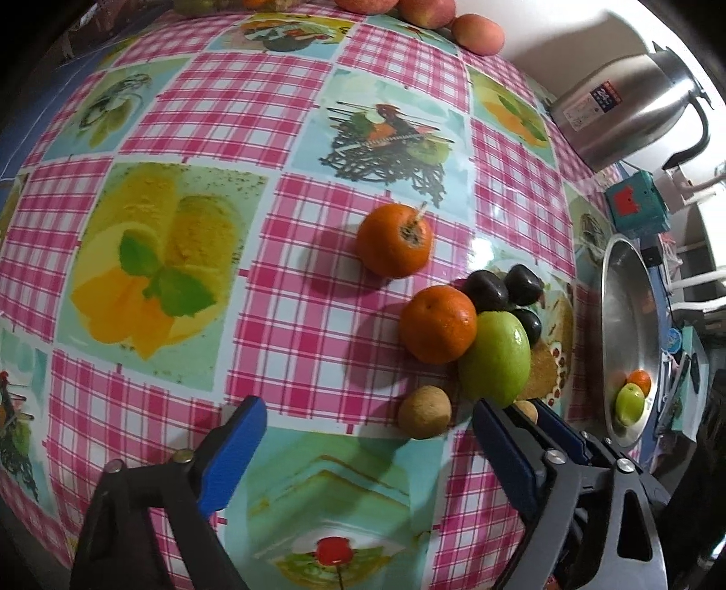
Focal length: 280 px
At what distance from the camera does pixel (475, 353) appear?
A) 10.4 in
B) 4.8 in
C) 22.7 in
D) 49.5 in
B)
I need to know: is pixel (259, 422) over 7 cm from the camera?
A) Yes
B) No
A)
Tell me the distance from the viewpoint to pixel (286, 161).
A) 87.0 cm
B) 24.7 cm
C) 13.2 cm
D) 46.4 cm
C)
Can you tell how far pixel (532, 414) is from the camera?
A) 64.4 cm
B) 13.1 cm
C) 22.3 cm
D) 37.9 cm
B)
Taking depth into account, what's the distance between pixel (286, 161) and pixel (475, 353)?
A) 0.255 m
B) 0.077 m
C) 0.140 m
C)
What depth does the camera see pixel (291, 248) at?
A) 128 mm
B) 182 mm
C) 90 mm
A)
